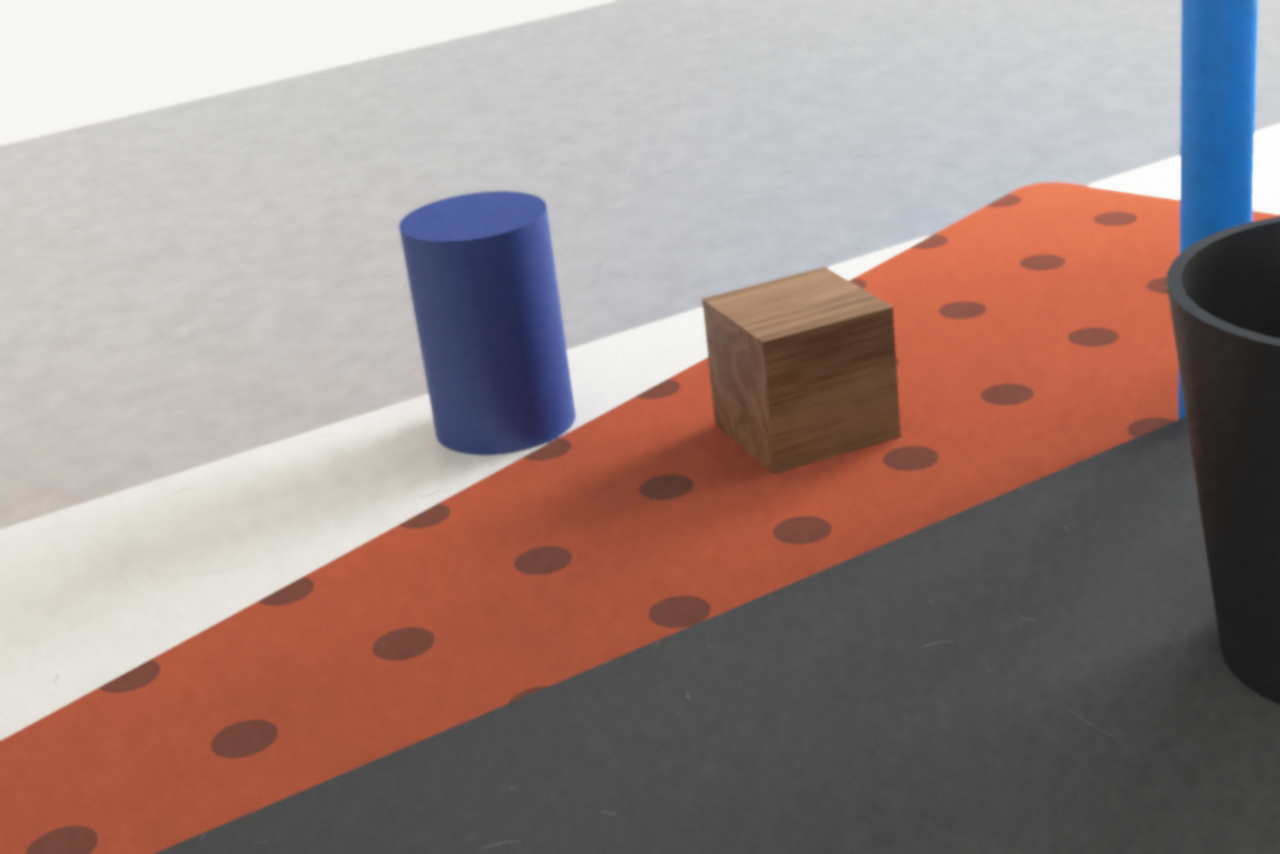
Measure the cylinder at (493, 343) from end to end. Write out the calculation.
Physical size ≈ 8.2 cm
Edge pixels: (469, 194), (512, 452)
Size in pixels = √((512 − 469)² + (452 − 194)²) = 262 px
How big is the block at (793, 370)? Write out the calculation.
Physical size ≈ 5.8 cm
Edge pixels: (710, 379), (895, 360)
Size in pixels = √((895 − 710)² + (379 − 360)²) = 186 px
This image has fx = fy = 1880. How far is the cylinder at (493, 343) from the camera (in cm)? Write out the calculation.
Depth = focal length × physical size ÷ size in pixels = 1880 × 8.2 ÷ 262 = 58.8 cm
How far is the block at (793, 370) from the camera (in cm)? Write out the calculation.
Depth = focal length × physical size ÷ size in pixels = 1880 × 5.8 ÷ 186 = 58.6 cm
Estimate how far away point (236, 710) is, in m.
0.469
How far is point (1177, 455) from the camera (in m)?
0.517
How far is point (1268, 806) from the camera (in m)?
0.376
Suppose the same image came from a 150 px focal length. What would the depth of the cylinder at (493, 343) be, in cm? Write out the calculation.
Depth = focal length × physical size ÷ size in pixels = 150 × 8.2 ÷ 262 = 4.7 cm
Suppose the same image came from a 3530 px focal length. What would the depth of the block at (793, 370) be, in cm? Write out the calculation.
Depth = focal length × physical size ÷ size in pixels = 3530 × 5.8 ÷ 186 = 110.1 cm
